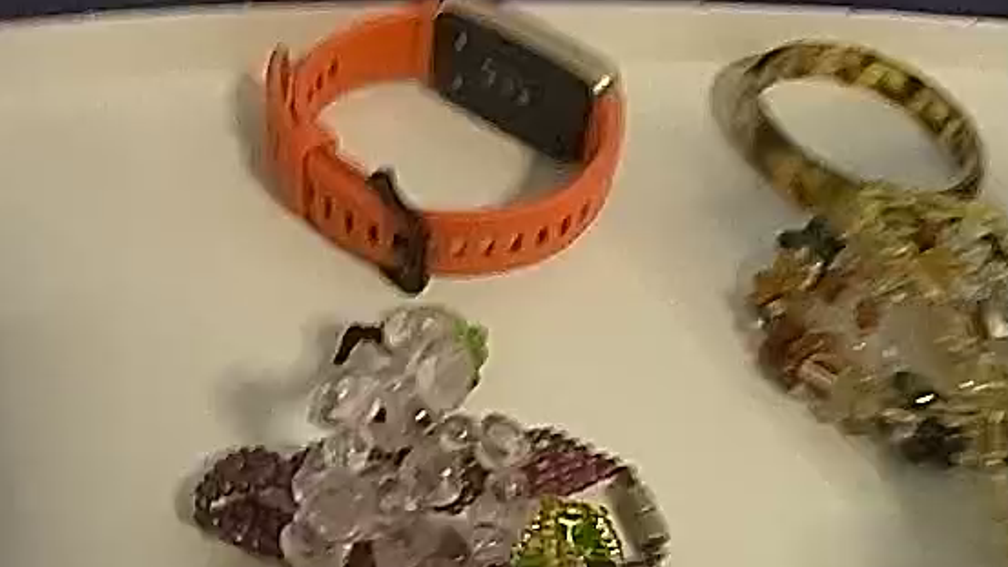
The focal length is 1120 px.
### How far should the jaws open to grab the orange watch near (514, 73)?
roughly 6.9 centimeters

